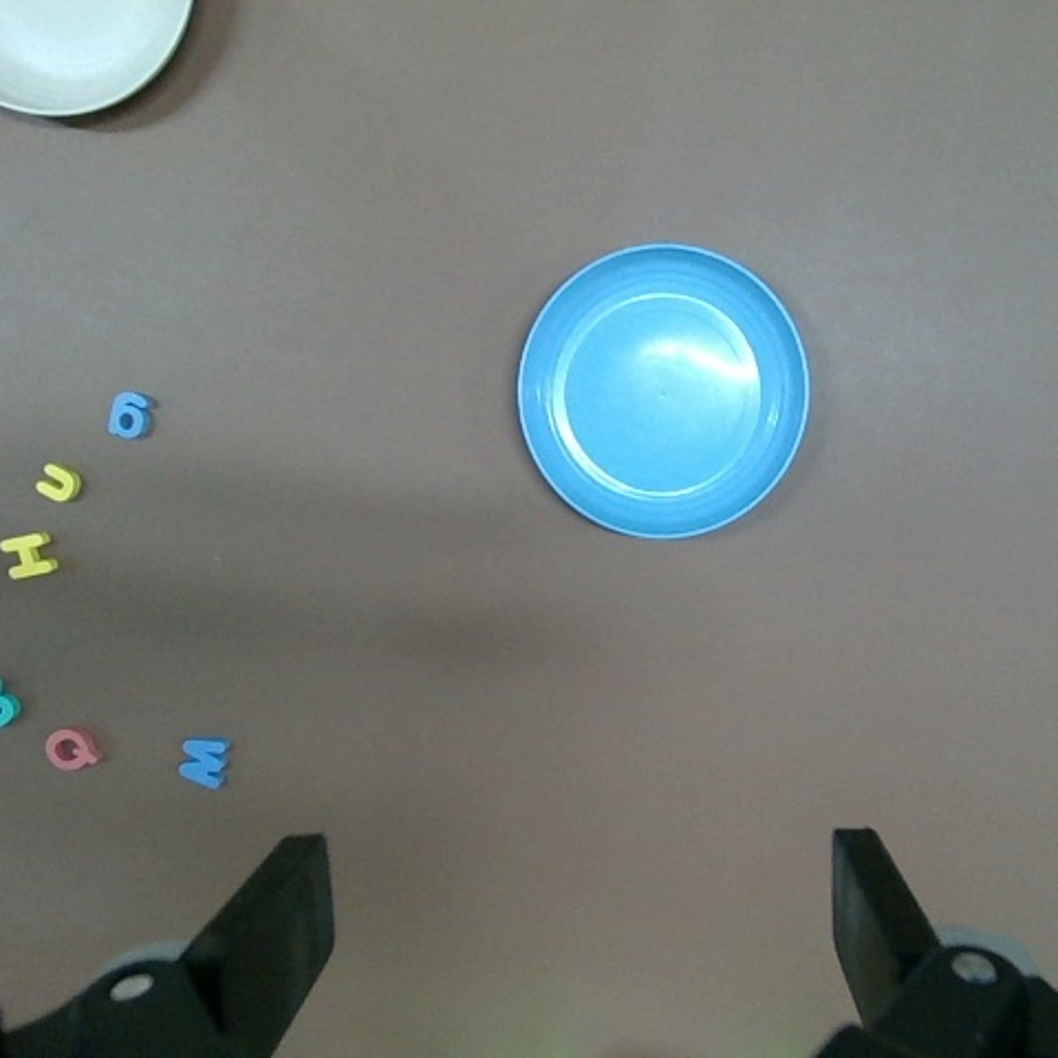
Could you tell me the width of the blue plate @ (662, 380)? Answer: 19.6 centimetres
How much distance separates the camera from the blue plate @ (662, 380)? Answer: 59.5 centimetres
